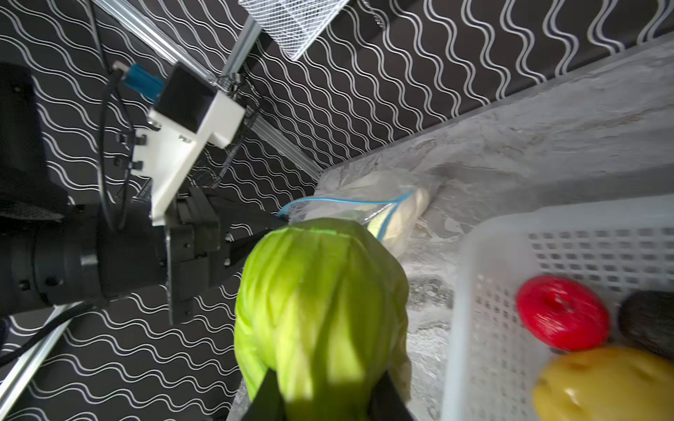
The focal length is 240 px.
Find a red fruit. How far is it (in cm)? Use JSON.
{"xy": [562, 310], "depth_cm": 20.2}
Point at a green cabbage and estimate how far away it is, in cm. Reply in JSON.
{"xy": [321, 328], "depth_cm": 6.3}
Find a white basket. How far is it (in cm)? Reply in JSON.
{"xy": [605, 243], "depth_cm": 18.6}
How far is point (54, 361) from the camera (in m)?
0.44
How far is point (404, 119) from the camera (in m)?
0.57
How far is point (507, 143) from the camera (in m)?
0.38
